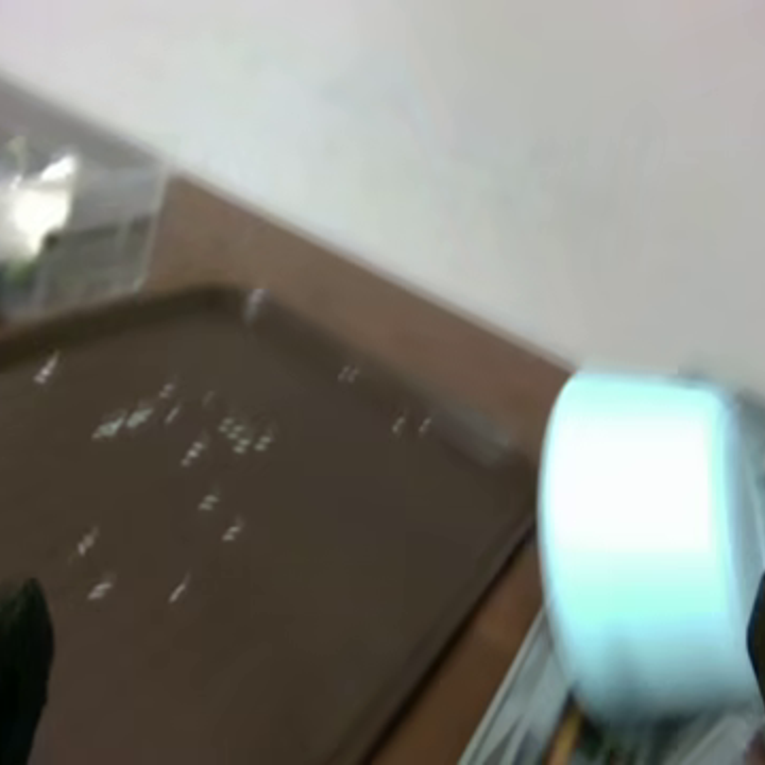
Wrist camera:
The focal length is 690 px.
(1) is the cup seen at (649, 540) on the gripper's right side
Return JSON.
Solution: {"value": true}
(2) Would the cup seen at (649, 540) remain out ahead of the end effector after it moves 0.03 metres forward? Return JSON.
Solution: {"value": true}
